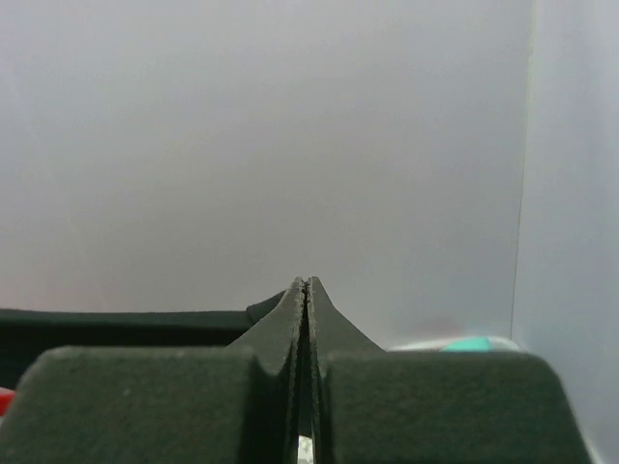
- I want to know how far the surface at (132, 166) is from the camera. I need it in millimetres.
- 657 mm
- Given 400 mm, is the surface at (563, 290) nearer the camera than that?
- no
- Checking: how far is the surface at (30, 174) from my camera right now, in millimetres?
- 672 mm
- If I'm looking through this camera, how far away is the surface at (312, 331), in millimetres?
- 92 mm
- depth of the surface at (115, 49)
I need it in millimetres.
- 584 mm
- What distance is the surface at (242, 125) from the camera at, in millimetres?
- 621 mm
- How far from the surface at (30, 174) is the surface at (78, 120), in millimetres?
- 146 mm
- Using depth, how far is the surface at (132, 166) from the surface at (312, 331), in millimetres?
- 660 mm
